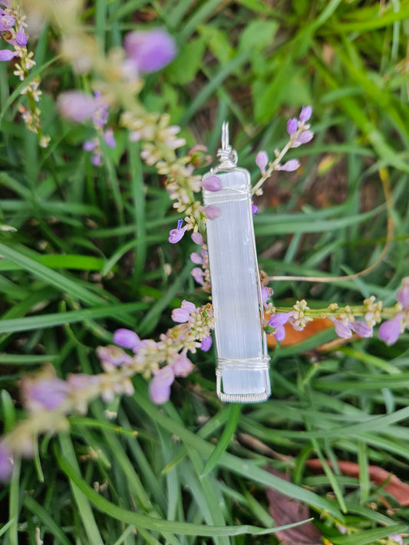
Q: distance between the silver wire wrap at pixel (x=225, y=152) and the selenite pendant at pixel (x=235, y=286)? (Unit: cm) 3.4 centimeters
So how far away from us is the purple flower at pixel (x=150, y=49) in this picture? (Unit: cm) Roughly 8.2 centimeters from the viewpoint.
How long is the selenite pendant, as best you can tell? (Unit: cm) close to 6.9 centimeters
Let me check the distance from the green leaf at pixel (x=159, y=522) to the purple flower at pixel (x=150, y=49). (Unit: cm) Roughly 12.0 centimeters in a straight line.
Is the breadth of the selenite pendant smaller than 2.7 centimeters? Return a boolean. true
